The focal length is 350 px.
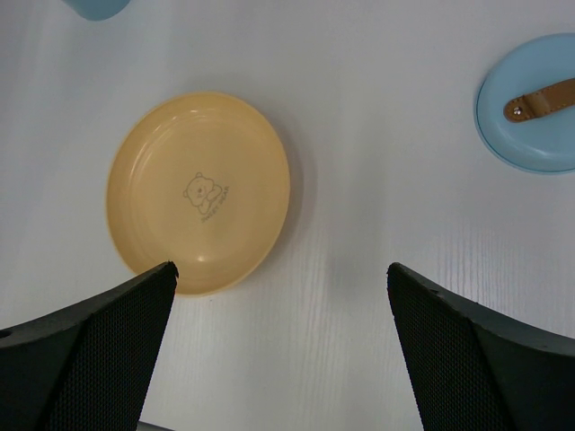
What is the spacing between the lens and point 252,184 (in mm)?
341

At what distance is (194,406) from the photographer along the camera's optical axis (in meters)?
0.34

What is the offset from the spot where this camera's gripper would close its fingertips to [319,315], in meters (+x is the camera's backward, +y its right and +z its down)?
(-0.166, 0.032, 0.067)

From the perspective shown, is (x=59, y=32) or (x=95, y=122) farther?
(x=59, y=32)

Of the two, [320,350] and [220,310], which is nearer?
[320,350]

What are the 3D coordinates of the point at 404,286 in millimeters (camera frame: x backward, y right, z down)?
(-127, 42, 25)

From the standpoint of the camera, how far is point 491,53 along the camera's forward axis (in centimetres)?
29.8

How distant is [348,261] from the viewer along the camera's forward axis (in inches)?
12.33

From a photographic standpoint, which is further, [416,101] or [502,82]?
[416,101]

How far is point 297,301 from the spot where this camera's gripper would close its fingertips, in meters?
0.18

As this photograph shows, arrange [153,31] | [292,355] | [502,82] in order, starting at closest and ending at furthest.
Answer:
[502,82]
[292,355]
[153,31]

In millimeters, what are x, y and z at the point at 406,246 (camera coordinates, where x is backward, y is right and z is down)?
(-301, 102, 24)

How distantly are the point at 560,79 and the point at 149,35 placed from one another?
0.40 metres

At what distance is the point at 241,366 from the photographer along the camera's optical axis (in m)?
0.33

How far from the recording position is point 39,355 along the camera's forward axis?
6.7 centimetres

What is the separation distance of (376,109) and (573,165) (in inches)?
6.22

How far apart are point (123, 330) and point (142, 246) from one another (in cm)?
28.0

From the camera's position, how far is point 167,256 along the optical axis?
360mm

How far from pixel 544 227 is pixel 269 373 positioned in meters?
0.26

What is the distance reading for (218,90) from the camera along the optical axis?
14.51 inches

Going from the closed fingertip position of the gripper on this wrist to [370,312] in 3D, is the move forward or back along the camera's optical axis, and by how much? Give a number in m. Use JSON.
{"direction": "forward", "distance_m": 0.154}

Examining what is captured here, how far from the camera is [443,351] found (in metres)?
0.10

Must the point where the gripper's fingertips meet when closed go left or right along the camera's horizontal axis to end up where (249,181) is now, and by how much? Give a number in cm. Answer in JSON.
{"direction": "left", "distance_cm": 3.3}

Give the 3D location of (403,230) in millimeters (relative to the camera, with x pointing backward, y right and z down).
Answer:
(-303, 100, 10)

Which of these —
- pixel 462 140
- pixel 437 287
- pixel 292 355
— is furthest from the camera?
pixel 292 355

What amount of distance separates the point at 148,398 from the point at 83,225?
20.2 cm
